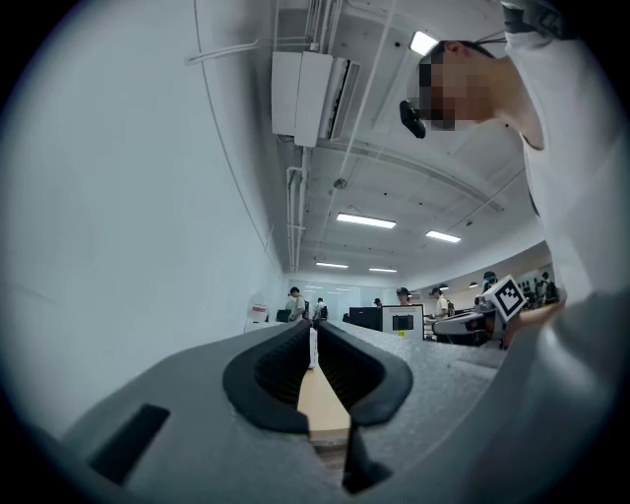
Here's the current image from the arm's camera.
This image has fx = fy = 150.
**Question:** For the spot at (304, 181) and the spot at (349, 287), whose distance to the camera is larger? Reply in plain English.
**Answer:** The spot at (349, 287) is deeper.

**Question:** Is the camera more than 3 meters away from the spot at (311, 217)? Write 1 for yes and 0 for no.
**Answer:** 1

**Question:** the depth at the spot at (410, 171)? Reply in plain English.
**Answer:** Its depth is about 2.48 meters.

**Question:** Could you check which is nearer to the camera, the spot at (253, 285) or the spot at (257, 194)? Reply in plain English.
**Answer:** That would be the spot at (257, 194).

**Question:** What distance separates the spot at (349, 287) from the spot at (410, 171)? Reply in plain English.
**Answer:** That's roughly 4.53 meters.

